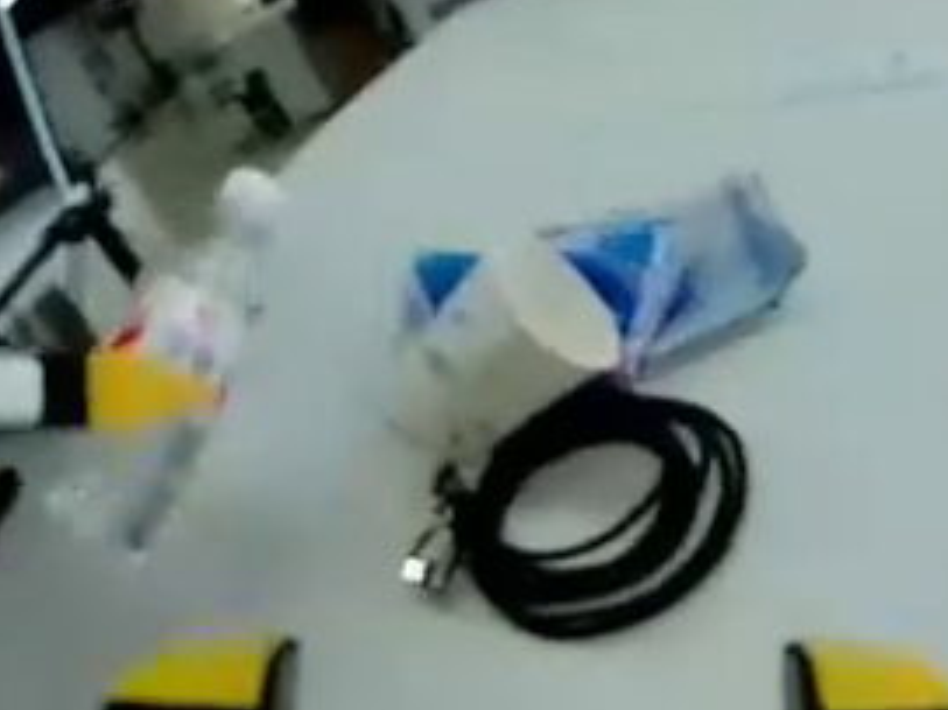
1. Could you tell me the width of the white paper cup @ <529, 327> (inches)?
about 2.1 inches
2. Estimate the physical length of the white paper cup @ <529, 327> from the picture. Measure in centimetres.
about 9.5 centimetres
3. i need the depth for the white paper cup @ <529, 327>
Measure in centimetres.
about 25.8 centimetres
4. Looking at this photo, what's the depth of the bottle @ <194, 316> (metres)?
about 0.274 metres
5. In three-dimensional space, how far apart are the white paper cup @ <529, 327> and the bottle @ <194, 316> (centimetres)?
about 13.6 centimetres
